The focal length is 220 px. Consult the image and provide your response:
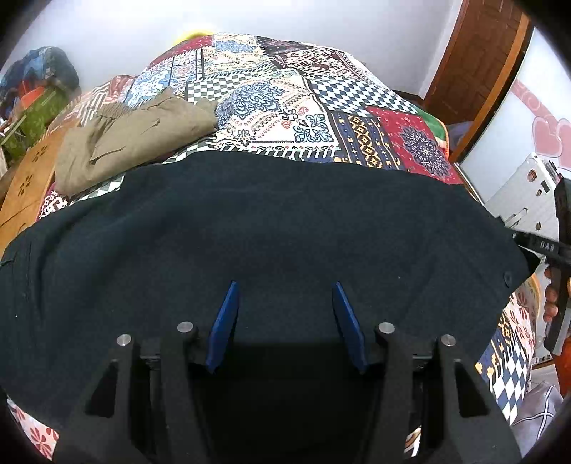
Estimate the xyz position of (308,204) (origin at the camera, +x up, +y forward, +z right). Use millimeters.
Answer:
(19, 156, 15)

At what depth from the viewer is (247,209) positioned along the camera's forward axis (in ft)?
0.499

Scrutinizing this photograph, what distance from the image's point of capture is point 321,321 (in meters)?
0.114

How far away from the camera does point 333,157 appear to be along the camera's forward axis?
0.809 ft

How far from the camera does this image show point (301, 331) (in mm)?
109

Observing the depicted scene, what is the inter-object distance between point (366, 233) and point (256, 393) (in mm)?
123

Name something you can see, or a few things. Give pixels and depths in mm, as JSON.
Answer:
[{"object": "dark navy cloth pants", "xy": [271, 228], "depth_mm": 145}, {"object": "patchwork-quilted bed", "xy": [314, 118], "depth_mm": 266}]

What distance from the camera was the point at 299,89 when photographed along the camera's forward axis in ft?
0.958

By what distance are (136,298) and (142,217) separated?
0.058 m

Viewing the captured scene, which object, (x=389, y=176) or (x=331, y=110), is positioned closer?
(x=389, y=176)

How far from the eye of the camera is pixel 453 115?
133.2 centimetres

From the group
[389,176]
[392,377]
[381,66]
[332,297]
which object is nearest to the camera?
[392,377]

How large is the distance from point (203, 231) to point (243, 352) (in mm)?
82

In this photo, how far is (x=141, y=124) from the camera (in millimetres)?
237

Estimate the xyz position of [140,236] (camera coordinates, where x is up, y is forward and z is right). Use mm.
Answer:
(-4, 126, -100)

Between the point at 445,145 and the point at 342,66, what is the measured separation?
315 millimetres

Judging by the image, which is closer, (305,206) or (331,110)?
(305,206)

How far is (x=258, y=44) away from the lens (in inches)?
18.91
